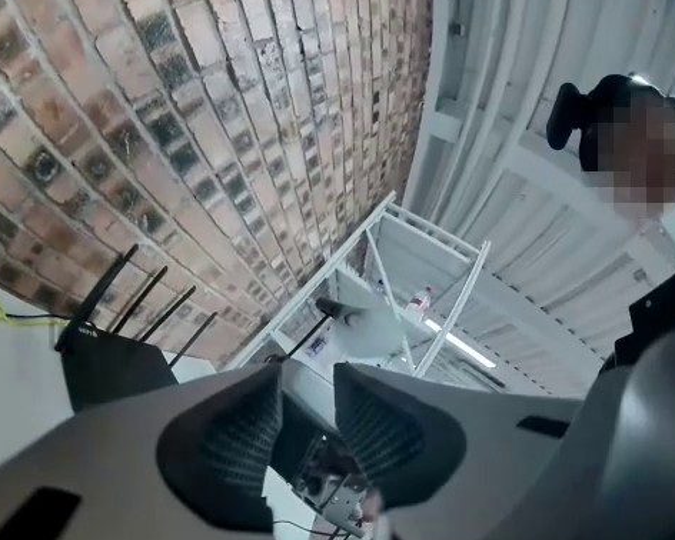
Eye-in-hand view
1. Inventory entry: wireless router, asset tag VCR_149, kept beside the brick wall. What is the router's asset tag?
VCR_149
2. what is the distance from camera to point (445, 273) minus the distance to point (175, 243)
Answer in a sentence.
It's 881 mm farther away.
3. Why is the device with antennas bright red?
The device with antennas is black, not red.
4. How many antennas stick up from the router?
Four antennas
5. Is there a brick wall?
Yes, there is.
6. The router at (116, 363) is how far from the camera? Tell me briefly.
Close to 272 mm.
